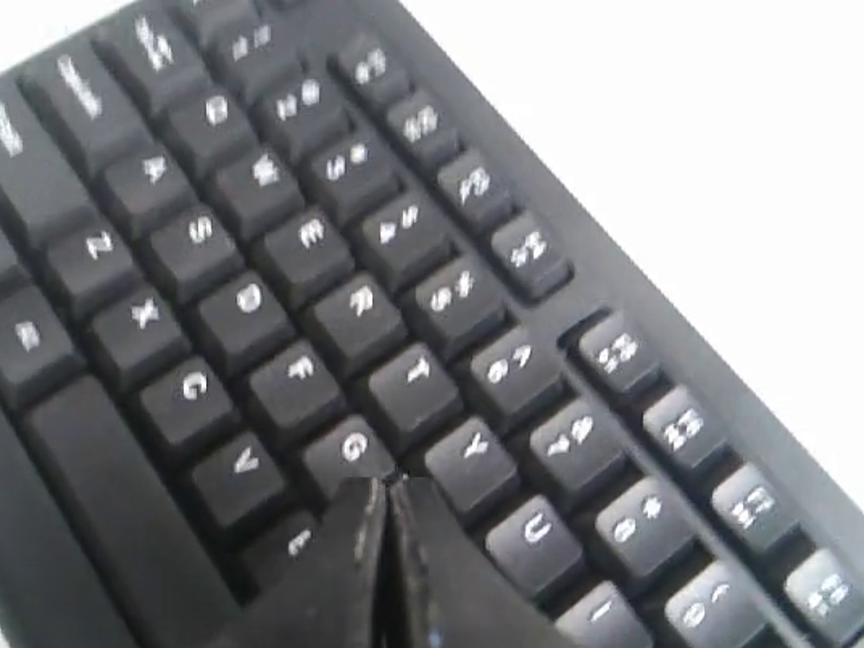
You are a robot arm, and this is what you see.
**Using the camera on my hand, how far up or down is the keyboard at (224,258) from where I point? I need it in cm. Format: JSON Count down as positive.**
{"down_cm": -3.5}

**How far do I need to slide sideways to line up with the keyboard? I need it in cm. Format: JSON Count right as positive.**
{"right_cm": -3.2}

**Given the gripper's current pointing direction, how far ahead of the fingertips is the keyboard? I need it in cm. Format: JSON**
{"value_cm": 6.3}

